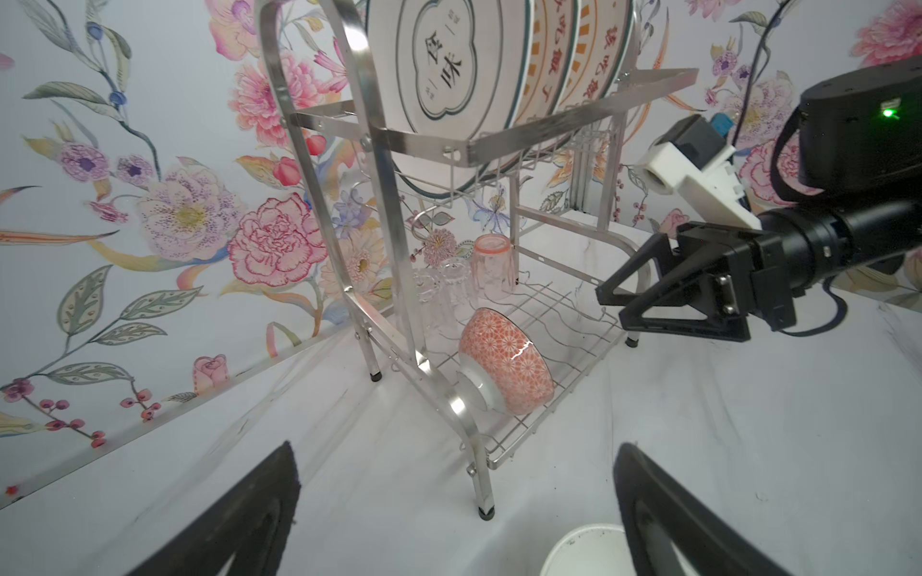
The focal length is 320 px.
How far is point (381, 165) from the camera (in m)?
0.196
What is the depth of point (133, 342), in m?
0.437
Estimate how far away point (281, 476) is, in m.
0.087
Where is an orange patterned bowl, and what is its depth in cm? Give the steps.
Location: (497, 351)
Edge pixels: (476, 386), (530, 340)
Apparent size = sqrt((530 - 476)^2 + (386 - 340)^2) = 71 px
Actual size: about 6.7 cm
Depth = focal length * actual size / apparent size = 320 * 6.7 / 71 = 30.2 cm
